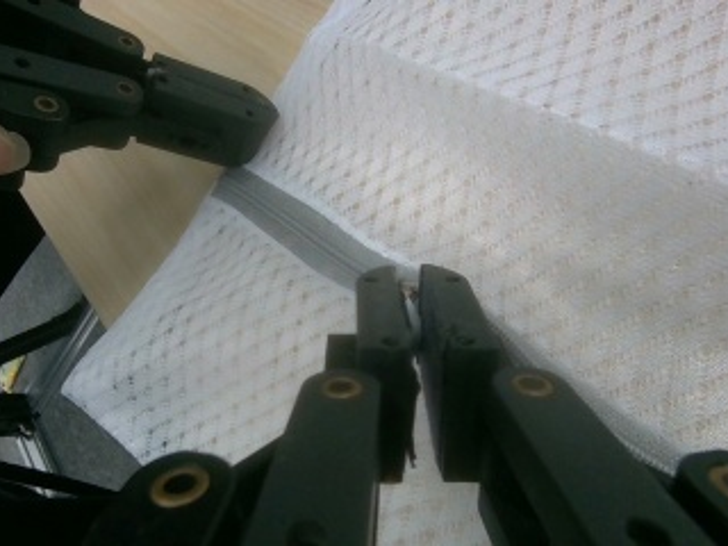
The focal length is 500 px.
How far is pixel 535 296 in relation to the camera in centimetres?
12.2

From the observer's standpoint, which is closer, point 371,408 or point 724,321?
point 371,408

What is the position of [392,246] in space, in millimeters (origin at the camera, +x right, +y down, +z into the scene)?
(8, -8, 143)

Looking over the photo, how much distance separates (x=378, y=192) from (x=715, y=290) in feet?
0.287

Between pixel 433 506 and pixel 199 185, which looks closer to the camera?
pixel 433 506

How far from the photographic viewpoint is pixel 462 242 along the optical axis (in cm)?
13.3

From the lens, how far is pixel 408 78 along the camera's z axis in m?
0.151

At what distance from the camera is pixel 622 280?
11.3cm

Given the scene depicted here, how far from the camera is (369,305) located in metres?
0.086

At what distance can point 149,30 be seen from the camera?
0.765 feet

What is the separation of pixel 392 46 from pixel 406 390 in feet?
0.394

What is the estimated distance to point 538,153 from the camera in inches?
5.02

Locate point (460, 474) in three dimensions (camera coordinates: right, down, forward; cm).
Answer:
(1.5, 3.1, 7.6)

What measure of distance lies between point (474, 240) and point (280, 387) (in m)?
0.071

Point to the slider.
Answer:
(406, 294)

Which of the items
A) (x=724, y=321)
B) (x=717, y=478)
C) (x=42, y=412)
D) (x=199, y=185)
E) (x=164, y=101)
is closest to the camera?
(x=717, y=478)

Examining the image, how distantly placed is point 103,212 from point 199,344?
0.307 ft

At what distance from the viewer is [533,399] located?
6.5 centimetres
